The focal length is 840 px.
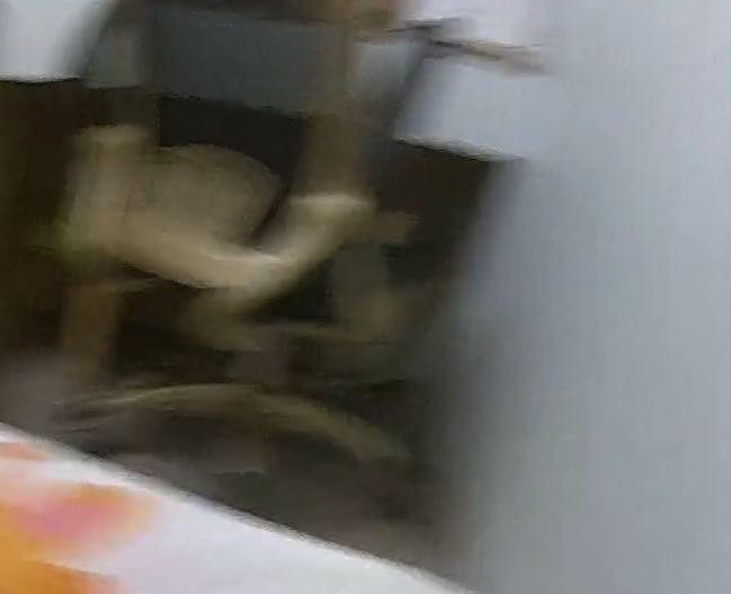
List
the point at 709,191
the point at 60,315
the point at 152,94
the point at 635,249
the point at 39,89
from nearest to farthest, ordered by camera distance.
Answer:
1. the point at 709,191
2. the point at 635,249
3. the point at 152,94
4. the point at 39,89
5. the point at 60,315

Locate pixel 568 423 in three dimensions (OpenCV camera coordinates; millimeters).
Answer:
(254, 148, 1012)

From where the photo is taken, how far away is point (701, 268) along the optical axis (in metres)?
0.767

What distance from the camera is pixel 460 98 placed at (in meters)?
1.369

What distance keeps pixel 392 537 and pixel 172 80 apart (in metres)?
0.788

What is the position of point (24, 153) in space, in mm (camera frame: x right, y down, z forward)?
(-638, -298, 1500)

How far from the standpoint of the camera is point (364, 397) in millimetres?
1614

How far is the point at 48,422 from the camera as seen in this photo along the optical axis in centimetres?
132.9

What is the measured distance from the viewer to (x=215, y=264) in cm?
105.8

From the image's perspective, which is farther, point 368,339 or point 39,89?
point 39,89

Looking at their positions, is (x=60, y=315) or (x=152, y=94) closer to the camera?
(x=152, y=94)

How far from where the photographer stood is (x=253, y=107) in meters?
1.283

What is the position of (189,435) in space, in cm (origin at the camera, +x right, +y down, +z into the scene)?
(-29.4, 22.9, 136.2)

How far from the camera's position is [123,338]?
63.41 inches

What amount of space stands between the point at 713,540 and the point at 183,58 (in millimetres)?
1006

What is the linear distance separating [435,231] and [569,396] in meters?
0.616

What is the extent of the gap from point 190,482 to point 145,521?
0.978 metres

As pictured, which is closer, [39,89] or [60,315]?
[39,89]

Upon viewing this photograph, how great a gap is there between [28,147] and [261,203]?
2.172 feet

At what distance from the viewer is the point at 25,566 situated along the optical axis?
265mm

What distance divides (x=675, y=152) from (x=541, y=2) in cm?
65.7

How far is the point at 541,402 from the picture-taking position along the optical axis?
111.8 cm

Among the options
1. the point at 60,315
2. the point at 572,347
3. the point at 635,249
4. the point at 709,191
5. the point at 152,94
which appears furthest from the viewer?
the point at 60,315
